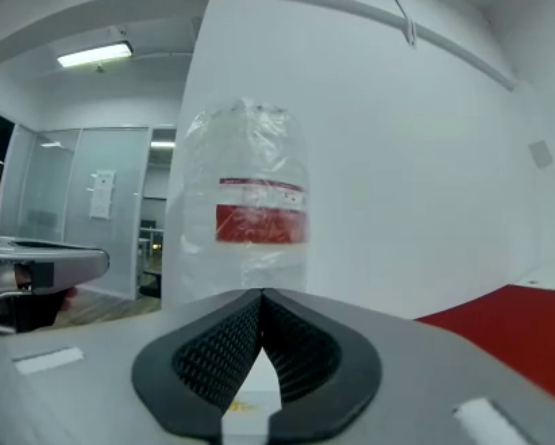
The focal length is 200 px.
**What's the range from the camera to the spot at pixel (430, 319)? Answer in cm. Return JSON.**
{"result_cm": 63.9}

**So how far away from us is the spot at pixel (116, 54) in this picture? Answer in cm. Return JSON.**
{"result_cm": 140.2}

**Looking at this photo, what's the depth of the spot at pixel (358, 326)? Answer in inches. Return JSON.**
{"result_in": 3.0}

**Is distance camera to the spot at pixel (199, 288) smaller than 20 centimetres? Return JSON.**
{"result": false}

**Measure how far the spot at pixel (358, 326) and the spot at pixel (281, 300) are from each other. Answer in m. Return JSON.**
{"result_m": 0.039}

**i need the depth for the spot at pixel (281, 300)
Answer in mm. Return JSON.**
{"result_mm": 102}

